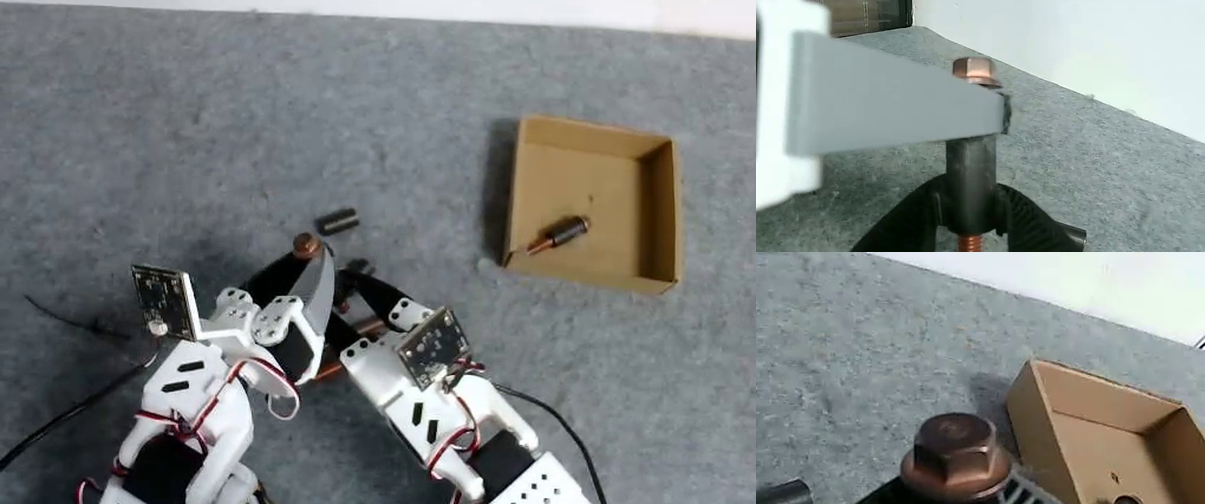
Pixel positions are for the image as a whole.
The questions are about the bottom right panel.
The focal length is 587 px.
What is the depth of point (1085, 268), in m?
0.59
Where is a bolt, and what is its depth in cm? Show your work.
Location: (955, 452)
Edges: (916, 437), (1002, 483)
Size in pixels = √((1002 − 916)² + (483 − 437)²) = 98 px
Actual size ≈ 1.8 cm
Depth = focal length × actual size / size in pixels = 587 × 1.8 / 98 = 10.8 cm
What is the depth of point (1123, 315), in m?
0.65
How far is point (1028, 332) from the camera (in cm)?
52.6
